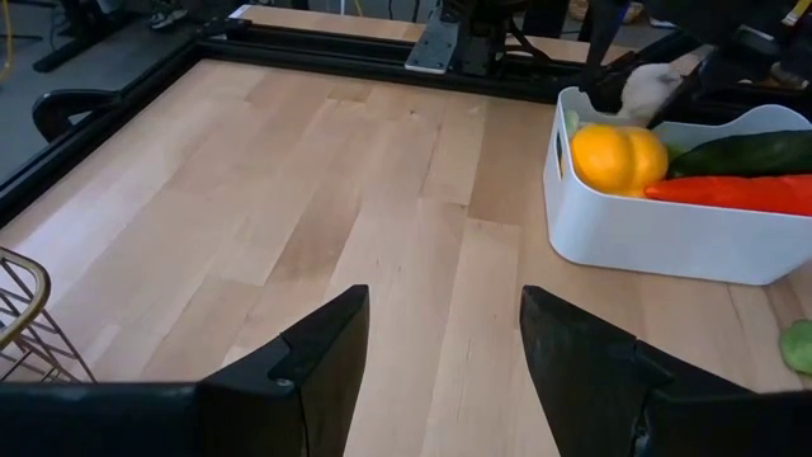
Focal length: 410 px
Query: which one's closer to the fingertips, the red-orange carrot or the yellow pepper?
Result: yellow pepper
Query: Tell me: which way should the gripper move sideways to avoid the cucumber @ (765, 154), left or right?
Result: left
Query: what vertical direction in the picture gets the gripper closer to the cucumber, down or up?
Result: up
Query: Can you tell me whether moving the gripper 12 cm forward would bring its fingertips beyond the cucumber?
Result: no
